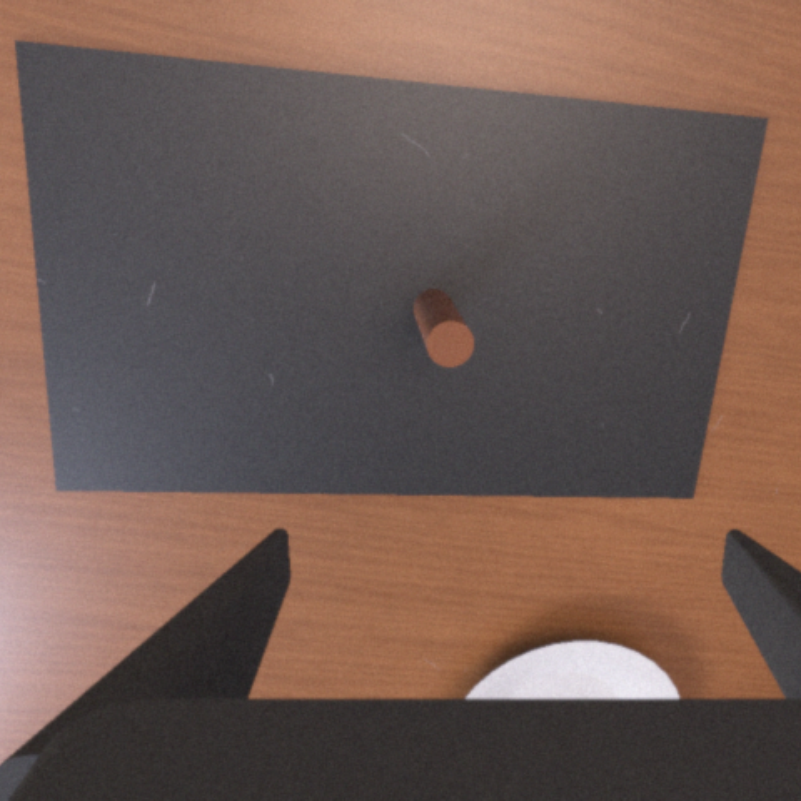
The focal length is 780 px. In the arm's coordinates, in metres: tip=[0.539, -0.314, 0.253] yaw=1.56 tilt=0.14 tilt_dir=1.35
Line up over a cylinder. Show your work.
Cylinder: pixel (443, 329)
Spot straight below the gripper: (412, 303)
Gap right in the picture ≈ 0.007 m
Gap up in the picture ≈ 0.003 m
Picture right, in the arm's axes = (cos(yaw), sin(yaw)) = (cos(1.56), sin(1.56)) = (0.011, 1.000)
Picture up, in the arm's axes = (-sin(yaw), cos(yaw)) = (-1.000, 0.011)
Move = gap right × picture right + gap up × picture up = 0.007 × (0.011, 1.000) + 0.003 × (-1.000, 0.011) = (-0.003, 0.007) m
Goal = tip + move = (0.539, -0.314) + (-0.003, 0.007) = (0.536, -0.307) m
Length of the move = √((-0.003)² + 0.007²) = 0.008 m
Lined up already (within 0.02 m)? 0.008 < 0.02, so yes
